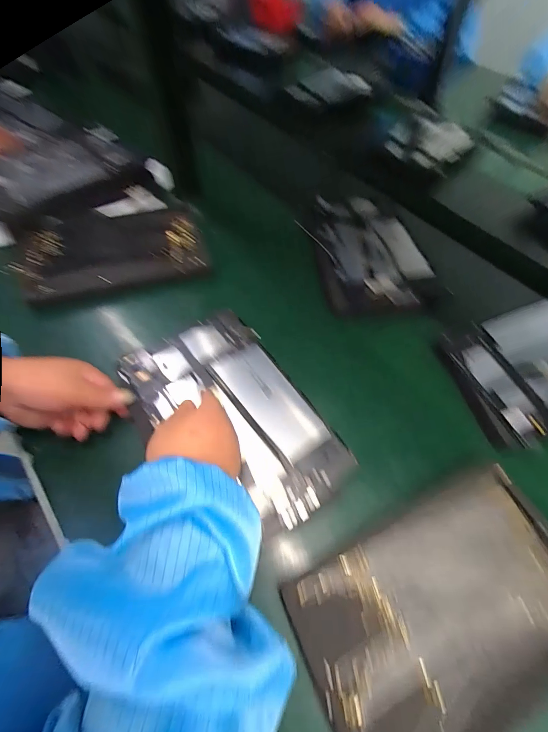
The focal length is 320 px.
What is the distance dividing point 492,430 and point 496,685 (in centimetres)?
21.7

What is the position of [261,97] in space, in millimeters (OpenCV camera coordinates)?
(-35, -747, 889)

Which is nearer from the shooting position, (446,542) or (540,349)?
(446,542)

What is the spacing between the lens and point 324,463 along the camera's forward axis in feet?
1.022

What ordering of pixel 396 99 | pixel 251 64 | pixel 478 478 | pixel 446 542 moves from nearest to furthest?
pixel 446 542, pixel 478 478, pixel 396 99, pixel 251 64

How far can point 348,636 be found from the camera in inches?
10.20

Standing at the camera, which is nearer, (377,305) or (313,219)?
(377,305)

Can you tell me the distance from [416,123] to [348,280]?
1.823ft

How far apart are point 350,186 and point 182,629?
787 millimetres

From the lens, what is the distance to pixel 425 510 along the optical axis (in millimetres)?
306

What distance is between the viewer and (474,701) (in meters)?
0.243

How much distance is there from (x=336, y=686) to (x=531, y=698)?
5.72 inches

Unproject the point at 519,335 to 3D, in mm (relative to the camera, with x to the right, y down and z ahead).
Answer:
(317, -39, 412)

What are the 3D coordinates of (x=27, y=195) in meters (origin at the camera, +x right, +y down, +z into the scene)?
(-0.366, -0.253, 0.473)

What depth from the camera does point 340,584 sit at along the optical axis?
0.275 meters

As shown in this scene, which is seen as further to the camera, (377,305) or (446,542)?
(377,305)

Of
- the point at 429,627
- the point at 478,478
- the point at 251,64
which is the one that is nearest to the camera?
the point at 429,627

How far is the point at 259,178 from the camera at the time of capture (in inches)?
42.74

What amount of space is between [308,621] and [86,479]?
262 millimetres

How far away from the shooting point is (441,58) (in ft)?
2.251

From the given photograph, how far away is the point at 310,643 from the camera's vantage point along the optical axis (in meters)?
0.255

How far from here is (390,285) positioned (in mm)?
459

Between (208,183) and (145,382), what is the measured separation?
1078 mm
